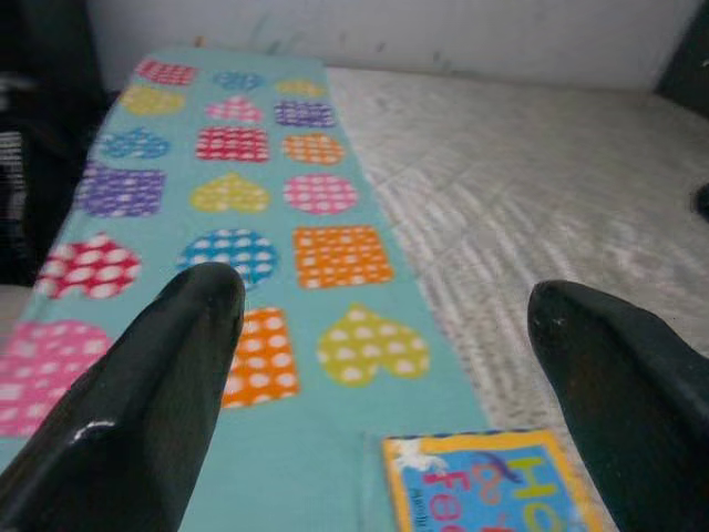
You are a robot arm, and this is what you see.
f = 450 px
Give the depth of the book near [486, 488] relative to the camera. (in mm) 398 mm.
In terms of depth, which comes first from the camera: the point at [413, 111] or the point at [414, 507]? The point at [414, 507].
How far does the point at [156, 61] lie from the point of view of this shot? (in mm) 1097 mm.
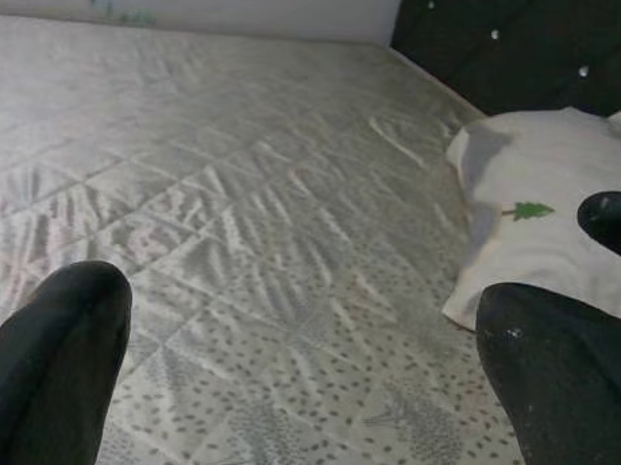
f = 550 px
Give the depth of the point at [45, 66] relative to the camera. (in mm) 1068 mm.
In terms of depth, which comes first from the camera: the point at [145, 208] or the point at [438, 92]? The point at [145, 208].
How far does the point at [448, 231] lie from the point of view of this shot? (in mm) 853 mm.
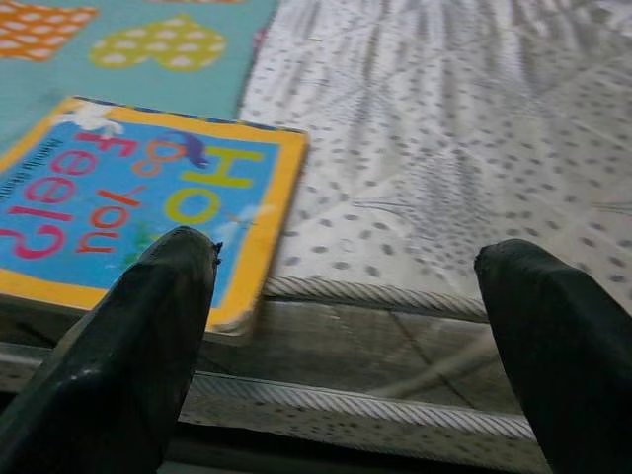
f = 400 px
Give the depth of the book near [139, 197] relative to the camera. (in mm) 241 mm.
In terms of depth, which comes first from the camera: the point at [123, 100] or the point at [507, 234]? The point at [507, 234].
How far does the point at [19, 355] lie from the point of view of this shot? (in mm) 243 mm.
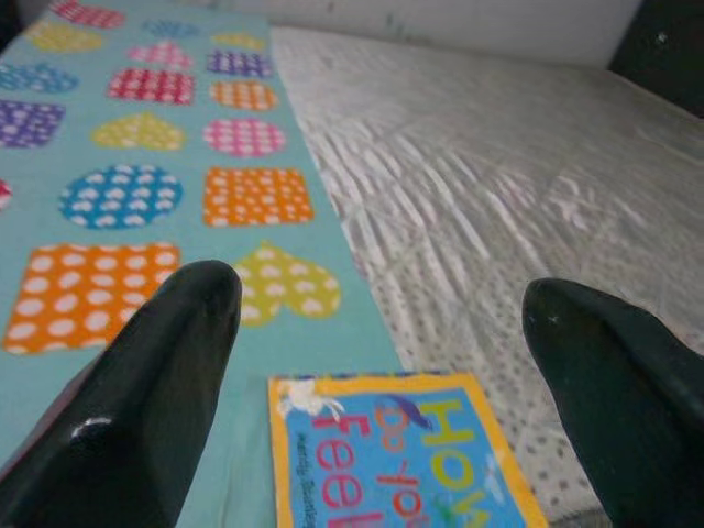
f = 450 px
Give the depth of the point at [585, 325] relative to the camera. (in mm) 78 mm.
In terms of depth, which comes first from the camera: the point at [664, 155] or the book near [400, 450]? The book near [400, 450].
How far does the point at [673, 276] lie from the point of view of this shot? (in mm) 605 mm.
